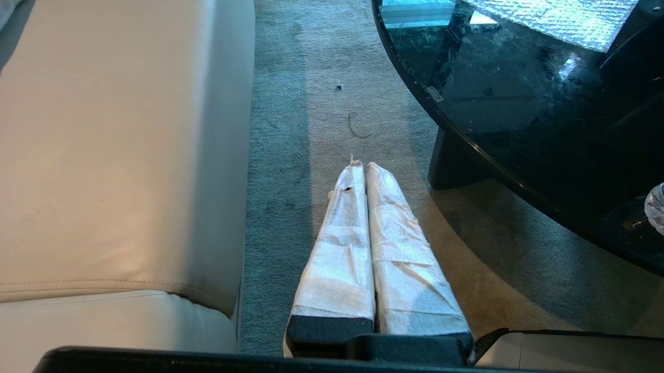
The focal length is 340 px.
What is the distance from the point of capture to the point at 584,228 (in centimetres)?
33.5

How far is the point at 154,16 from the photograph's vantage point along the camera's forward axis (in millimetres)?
473

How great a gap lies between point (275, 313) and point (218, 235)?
0.36 meters

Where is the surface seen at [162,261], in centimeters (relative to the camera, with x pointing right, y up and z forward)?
(-17.1, -7.0, 33.8)

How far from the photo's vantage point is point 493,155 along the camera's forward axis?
372mm

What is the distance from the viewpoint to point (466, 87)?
418mm

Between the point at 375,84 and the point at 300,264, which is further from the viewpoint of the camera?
the point at 375,84

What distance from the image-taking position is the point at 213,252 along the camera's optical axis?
1.340 feet

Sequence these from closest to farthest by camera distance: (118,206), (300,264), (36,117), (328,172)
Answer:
(118,206), (36,117), (300,264), (328,172)

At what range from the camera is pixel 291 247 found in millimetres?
787

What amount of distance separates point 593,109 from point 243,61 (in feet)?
1.91

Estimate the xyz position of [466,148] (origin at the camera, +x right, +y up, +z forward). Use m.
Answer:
(0.155, 0.050, 0.386)

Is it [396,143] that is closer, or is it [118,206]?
[118,206]

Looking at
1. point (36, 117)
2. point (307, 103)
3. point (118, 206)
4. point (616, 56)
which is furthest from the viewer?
point (307, 103)

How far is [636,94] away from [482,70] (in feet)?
0.61

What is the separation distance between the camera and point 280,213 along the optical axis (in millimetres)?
831

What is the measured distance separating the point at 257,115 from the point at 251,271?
0.46 m

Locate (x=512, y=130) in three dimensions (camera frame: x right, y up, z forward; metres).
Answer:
(0.209, 0.071, 0.387)

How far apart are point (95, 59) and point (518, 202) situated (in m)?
0.90

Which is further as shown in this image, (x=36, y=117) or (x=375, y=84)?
(x=375, y=84)

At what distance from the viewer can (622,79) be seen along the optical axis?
42.0 cm

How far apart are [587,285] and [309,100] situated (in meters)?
0.86

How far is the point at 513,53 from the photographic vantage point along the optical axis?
441 millimetres
